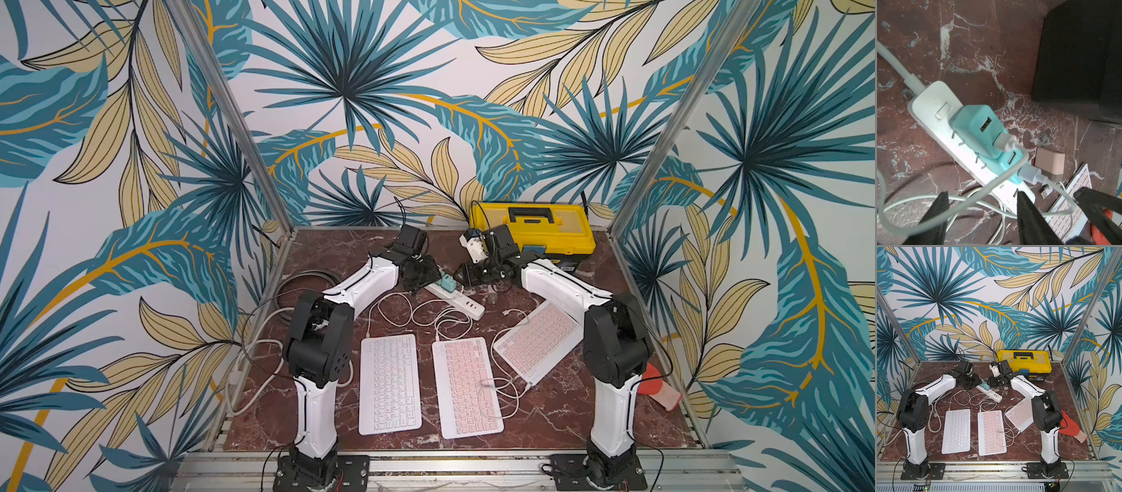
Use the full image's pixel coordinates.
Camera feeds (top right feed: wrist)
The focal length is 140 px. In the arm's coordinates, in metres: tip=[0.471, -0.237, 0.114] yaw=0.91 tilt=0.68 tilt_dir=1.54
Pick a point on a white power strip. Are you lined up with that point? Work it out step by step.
White power strip: at (932, 104)
Spot straight below the gripper: (940, 155)
Offset right in the picture ≈ -0.014 m
Offset up in the picture ≈ 0.057 m
Picture right, in the arm's axes = (cos(yaw), sin(yaw)) = (cos(0.91), sin(0.91)) = (0.614, 0.790)
Picture up, in the arm's axes = (-sin(yaw), cos(yaw)) = (-0.790, 0.614)
Move = offset right * picture right + offset up * picture up = -0.014 * (0.614, 0.790) + 0.057 * (-0.790, 0.614) = (-0.054, 0.024) m
Target = tip + move = (0.471, -0.237) + (-0.054, 0.024) = (0.417, -0.213) m
Length of the move = sqrt((-0.054)^2 + 0.024^2) = 0.059 m
Lined up (within 0.02 m)? 0.059 >= 0.02, so no
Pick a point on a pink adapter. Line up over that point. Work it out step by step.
Pink adapter: at (1049, 163)
Spot straight below the gripper: (940, 155)
Offset right in the picture ≈ 0.164 m
Offset up in the picture ≈ -0.035 m
Picture right, in the arm's axes = (cos(yaw), sin(yaw)) = (cos(0.91), sin(0.91)) = (0.614, 0.790)
Picture up, in the arm's axes = (-sin(yaw), cos(yaw)) = (-0.790, 0.614)
Move = offset right * picture right + offset up * picture up = 0.164 * (0.614, 0.790) + (-0.035) * (-0.790, 0.614) = (0.128, 0.108) m
Target = tip + move = (0.471, -0.237) + (0.128, 0.108) = (0.599, -0.129) m
Length of the move = sqrt(0.128^2 + 0.108^2) = 0.167 m
Already lined up (within 0.02 m)? 0.167 >= 0.02, so no
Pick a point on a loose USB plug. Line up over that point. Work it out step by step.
Loose USB plug: at (1045, 192)
Spot straight below the gripper: (940, 155)
Offset right in the picture ≈ 0.195 m
Offset up in the picture ≈ -0.102 m
Picture right, in the arm's axes = (cos(yaw), sin(yaw)) = (cos(0.91), sin(0.91)) = (0.614, 0.790)
Picture up, in the arm's axes = (-sin(yaw), cos(yaw)) = (-0.790, 0.614)
Move = offset right * picture right + offset up * picture up = 0.195 * (0.614, 0.790) + (-0.102) * (-0.790, 0.614) = (0.200, 0.091) m
Target = tip + move = (0.471, -0.237) + (0.200, 0.091) = (0.671, -0.146) m
Length of the move = sqrt(0.200^2 + 0.091^2) = 0.220 m
Already lined up (within 0.02 m)? 0.220 >= 0.02, so no
